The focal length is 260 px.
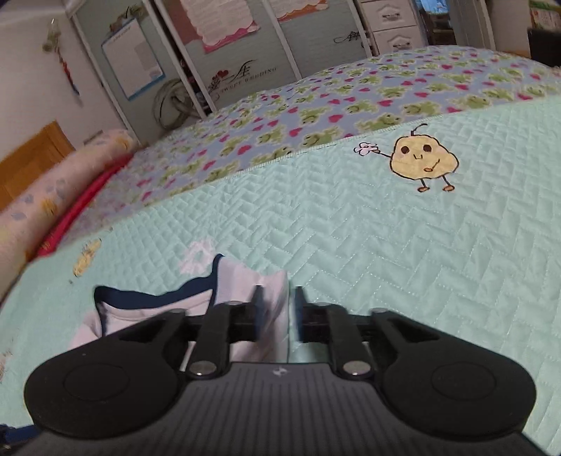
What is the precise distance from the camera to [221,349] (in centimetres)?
6.7

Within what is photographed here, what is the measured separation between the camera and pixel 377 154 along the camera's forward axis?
11.09 inches

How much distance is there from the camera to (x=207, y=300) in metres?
0.210

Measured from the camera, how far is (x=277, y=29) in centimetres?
142.0

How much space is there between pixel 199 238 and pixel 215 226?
0.91 inches

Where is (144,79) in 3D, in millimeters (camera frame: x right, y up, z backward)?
(-1113, 1216, -1647)

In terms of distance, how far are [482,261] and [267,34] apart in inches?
75.51

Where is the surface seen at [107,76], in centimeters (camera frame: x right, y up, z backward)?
(-149.8, 132.1, -158.1)

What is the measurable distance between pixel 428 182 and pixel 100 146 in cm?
134.4

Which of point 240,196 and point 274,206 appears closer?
point 274,206

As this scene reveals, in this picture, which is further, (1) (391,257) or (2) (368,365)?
(1) (391,257)

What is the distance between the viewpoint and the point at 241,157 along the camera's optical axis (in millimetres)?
459

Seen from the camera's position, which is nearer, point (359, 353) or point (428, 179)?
point (359, 353)

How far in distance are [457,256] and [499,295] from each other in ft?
0.143

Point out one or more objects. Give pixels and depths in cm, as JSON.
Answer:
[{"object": "collar", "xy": [154, 298], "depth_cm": 23.9}]

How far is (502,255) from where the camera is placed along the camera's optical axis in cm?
13.0

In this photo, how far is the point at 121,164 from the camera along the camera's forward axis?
1.103m

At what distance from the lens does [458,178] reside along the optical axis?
0.655 feet
